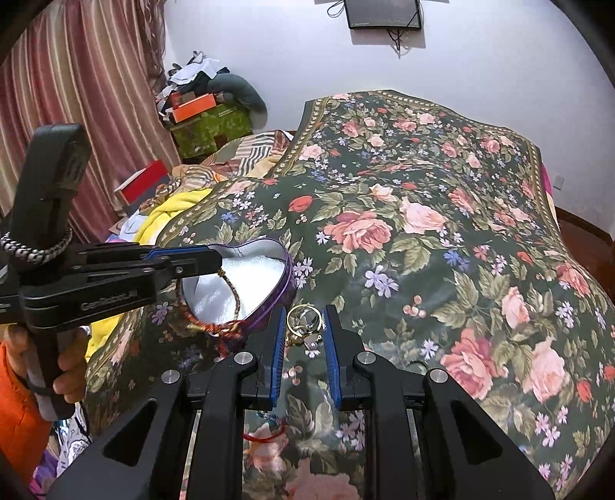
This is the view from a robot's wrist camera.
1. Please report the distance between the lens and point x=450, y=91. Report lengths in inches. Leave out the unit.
34.3
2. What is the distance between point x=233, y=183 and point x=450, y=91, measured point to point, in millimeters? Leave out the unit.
1310
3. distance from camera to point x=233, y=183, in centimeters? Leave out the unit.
37.8
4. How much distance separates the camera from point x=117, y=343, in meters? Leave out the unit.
0.228
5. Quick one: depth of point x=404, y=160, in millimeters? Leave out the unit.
429
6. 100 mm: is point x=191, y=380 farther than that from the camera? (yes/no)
no
